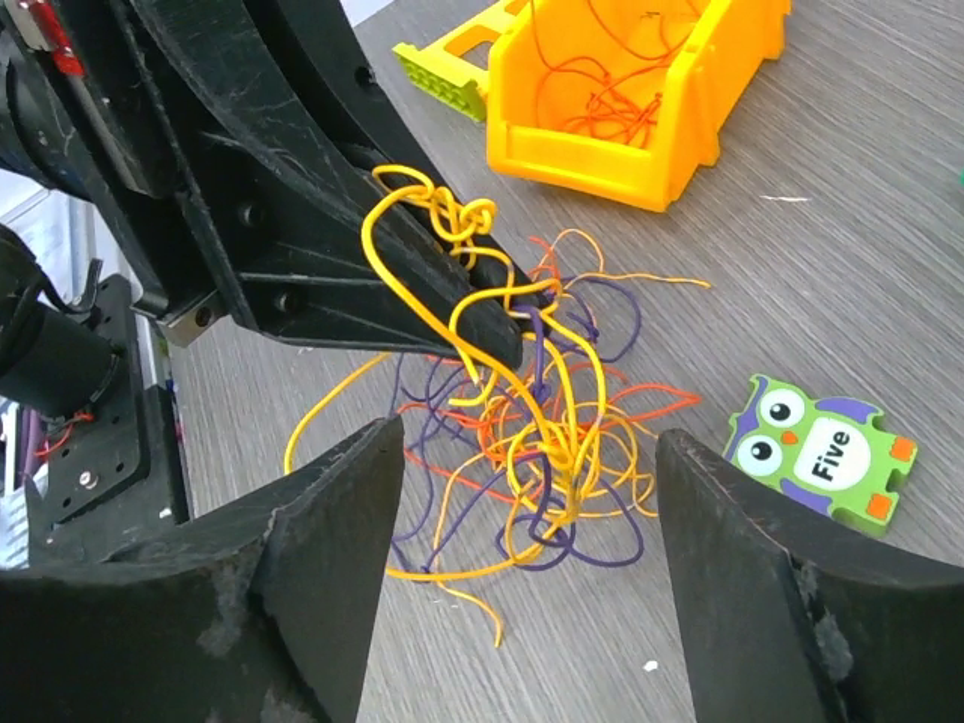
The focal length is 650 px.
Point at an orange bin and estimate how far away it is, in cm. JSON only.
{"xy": [622, 74], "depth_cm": 42.5}
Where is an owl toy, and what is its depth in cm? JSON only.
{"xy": [809, 445], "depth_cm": 26.0}
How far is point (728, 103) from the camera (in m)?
0.364
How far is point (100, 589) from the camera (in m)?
0.048
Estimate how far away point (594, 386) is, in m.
0.322
